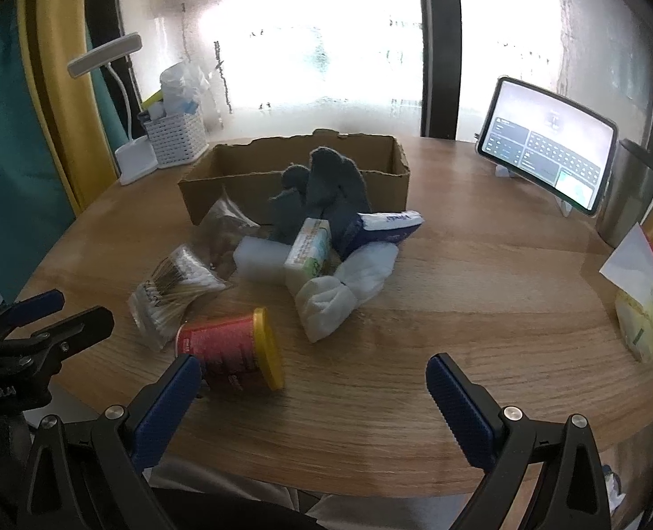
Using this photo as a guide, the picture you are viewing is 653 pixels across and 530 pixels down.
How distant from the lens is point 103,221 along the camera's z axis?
368 mm

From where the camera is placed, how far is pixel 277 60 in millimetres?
471

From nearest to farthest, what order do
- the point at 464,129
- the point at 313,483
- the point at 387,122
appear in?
the point at 313,483, the point at 464,129, the point at 387,122

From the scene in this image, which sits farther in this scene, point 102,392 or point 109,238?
point 109,238

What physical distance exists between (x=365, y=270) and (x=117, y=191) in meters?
0.562

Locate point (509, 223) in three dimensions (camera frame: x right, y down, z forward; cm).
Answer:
(23.4, -5.5, 29.4)

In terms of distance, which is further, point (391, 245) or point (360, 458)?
point (391, 245)

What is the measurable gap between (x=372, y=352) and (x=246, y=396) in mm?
98

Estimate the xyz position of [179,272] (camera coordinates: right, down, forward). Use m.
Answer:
(-0.128, 0.005, 0.218)

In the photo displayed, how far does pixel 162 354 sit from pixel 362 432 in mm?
175

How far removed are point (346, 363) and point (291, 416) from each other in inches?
2.17

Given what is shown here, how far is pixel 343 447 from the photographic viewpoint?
0.148m

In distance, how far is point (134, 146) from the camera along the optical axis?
0.450 metres

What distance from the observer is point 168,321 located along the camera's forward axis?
21.3 centimetres

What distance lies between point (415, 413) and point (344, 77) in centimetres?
60.5

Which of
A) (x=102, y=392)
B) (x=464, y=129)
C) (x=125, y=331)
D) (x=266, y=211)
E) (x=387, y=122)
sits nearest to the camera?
(x=102, y=392)

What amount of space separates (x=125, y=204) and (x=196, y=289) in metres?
0.343

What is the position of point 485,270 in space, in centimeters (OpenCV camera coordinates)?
(16.0, 0.4, 24.3)

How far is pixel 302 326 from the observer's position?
215 millimetres

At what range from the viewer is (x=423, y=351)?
19.3cm

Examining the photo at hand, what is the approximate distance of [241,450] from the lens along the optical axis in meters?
0.147

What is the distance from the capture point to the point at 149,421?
60mm

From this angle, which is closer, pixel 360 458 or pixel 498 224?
pixel 360 458
